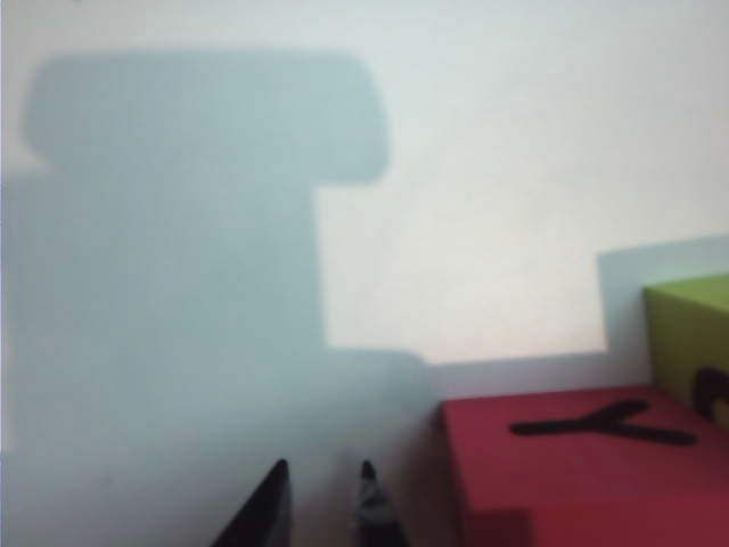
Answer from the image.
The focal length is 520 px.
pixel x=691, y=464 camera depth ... 8.3 centimetres
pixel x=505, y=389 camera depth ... 12.7 centimetres
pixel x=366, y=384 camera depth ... 12.9 centimetres
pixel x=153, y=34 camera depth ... 12.2 centimetres
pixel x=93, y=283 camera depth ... 13.0 centimetres
